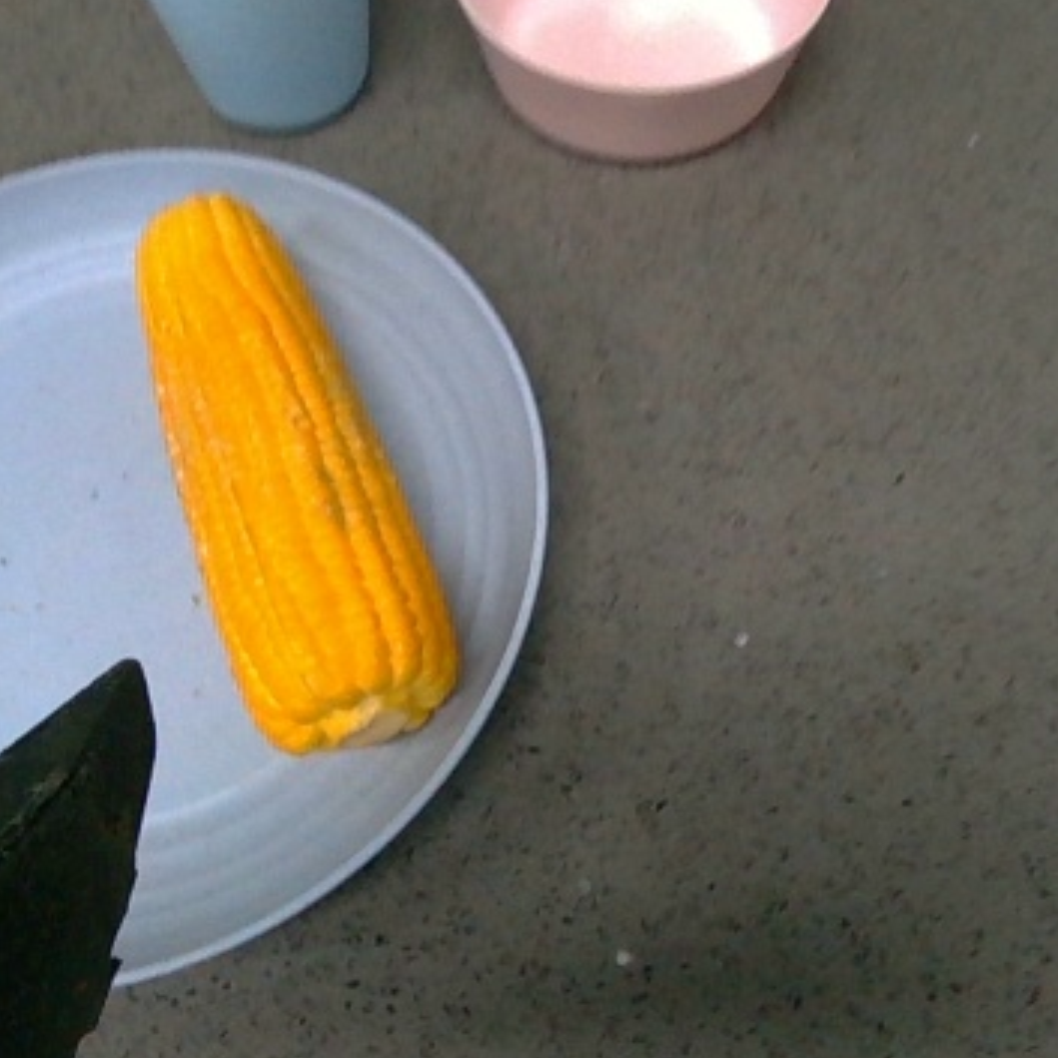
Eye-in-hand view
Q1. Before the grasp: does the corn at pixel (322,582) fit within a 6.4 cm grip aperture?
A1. Yes.

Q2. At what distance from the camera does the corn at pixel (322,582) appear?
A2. 0.260 m.

